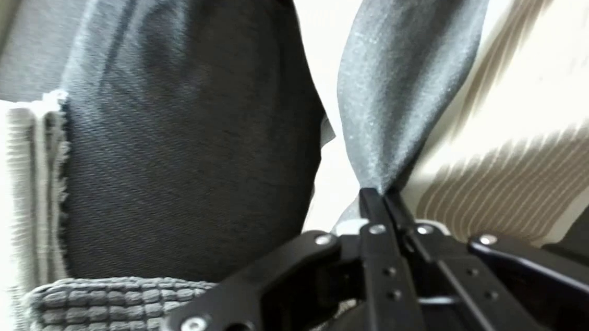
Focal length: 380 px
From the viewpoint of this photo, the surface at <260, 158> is 32.7 centimeters away.
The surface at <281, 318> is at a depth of 10.3 centimeters.
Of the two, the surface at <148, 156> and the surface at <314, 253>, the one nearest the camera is the surface at <314, 253>.
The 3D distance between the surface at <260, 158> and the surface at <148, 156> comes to 8.9 centimeters.
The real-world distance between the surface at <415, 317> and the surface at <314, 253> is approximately 4.0 centimeters.
